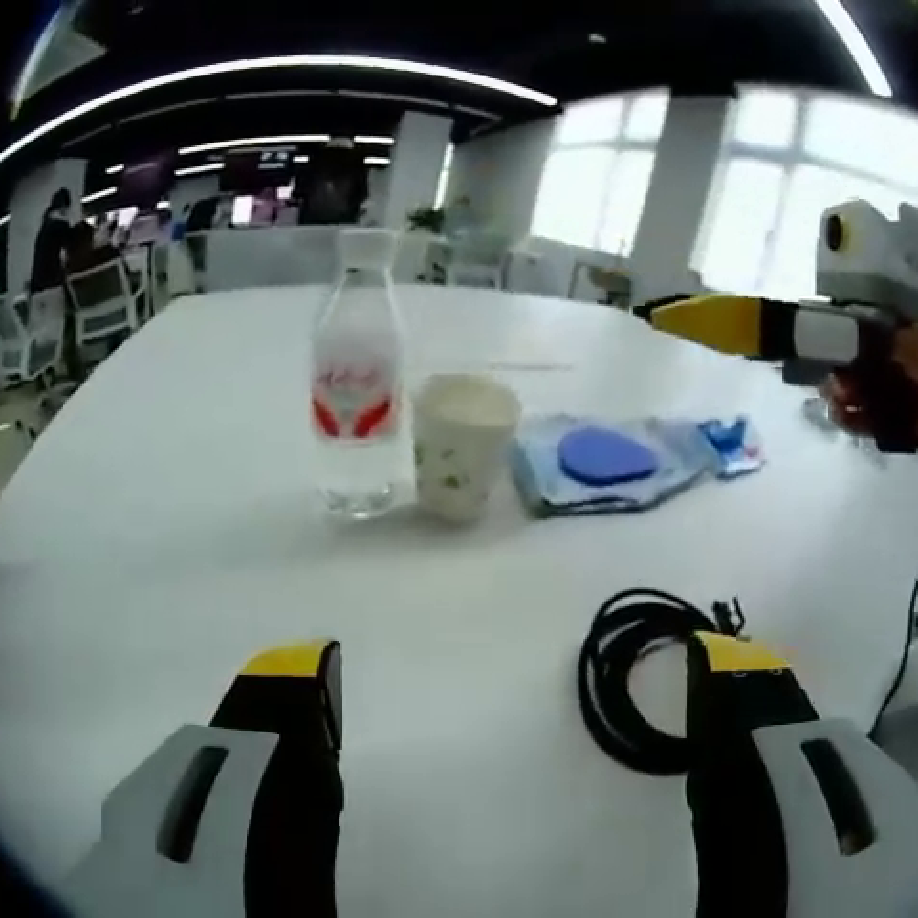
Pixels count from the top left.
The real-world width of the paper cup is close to 57 mm.
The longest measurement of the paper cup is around 98 mm.
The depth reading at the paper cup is 231 mm.
